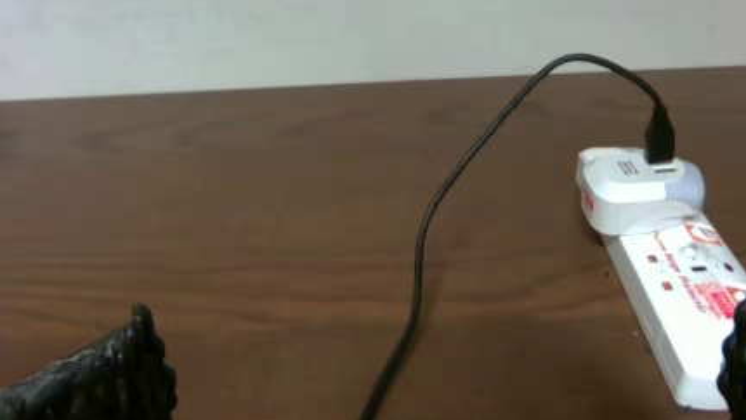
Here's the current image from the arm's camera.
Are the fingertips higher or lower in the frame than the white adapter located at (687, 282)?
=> Lower.
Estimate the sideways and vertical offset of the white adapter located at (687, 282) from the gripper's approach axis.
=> Right: 0.132 meters / down: 0.108 meters.
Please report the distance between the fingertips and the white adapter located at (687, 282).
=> 0.244 meters.
